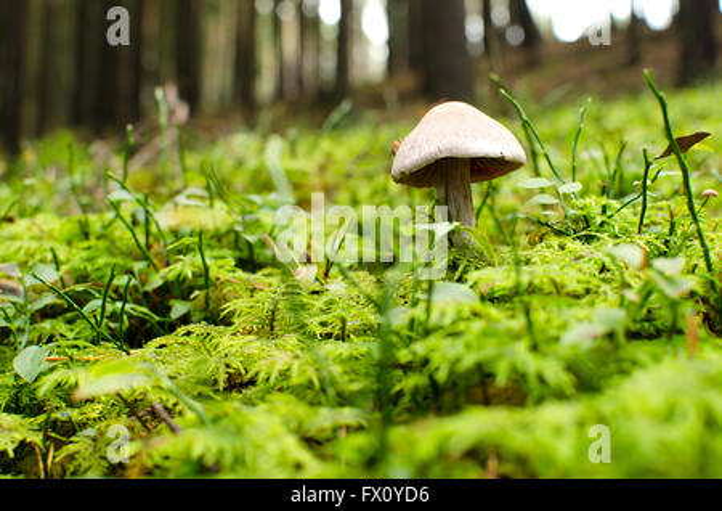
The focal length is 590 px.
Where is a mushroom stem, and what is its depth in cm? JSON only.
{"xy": [456, 196], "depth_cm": 25.1}
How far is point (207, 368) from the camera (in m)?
0.193
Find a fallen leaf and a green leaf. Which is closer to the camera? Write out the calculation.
Fallen leaf: pixel (685, 143), depth ~ 20.6 cm
Green leaf: pixel (114, 378), depth ~ 15.1 cm
Depths: 15.1 < 20.6
Answer: green leaf
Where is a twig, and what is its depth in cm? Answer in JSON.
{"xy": [644, 190], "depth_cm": 21.3}
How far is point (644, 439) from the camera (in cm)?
12.3
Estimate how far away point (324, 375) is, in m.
0.171
